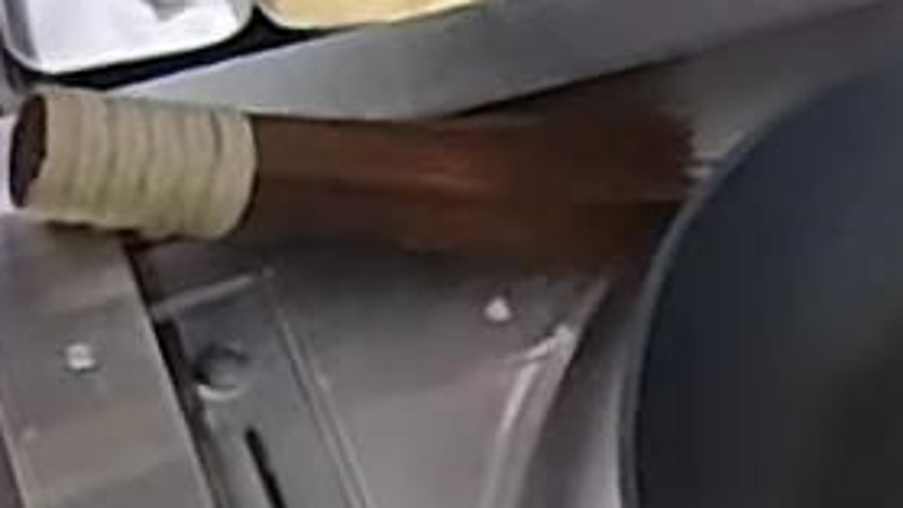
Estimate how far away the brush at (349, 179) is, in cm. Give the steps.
Opposite edges: (5, 175), (692, 184)
True size across the view ~ 26.8 cm
Size in pixels = sqrt((692 - 5)**2 + (184 - 175)**2) = 687 px
Focal length ~ 1960 px
Depth = focal length * true size / size in pixels = 1960 * 26.8 / 687 = 76.5 cm
